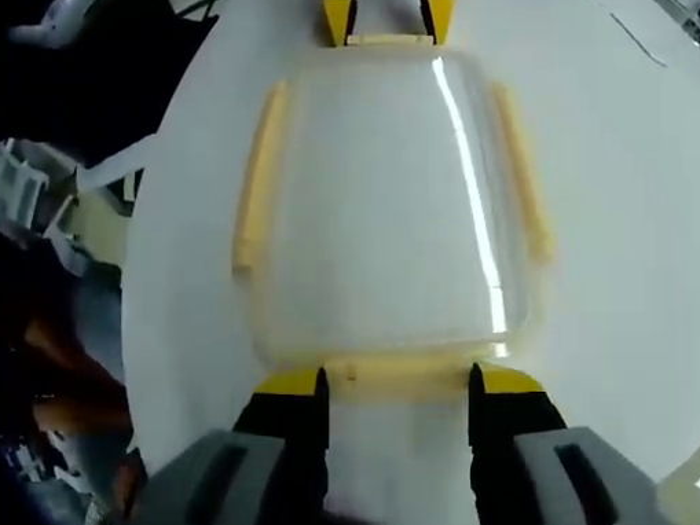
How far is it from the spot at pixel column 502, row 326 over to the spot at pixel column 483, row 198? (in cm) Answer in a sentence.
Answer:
The 3D distance between the spot at pixel column 502, row 326 and the spot at pixel column 483, row 198 comes to 6.4 centimeters.
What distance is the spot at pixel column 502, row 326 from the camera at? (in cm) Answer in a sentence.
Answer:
From the lens, the spot at pixel column 502, row 326 is about 11.8 centimeters away.
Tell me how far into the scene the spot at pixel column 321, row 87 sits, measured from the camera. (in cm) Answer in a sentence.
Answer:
From the lens, the spot at pixel column 321, row 87 is about 16.6 centimeters away.
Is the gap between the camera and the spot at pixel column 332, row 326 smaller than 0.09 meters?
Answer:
no
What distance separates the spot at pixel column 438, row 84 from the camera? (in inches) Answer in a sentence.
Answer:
Relative to the camera, the spot at pixel column 438, row 84 sits at a depth of 6.1 inches.
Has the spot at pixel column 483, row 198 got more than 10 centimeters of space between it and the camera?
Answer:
yes
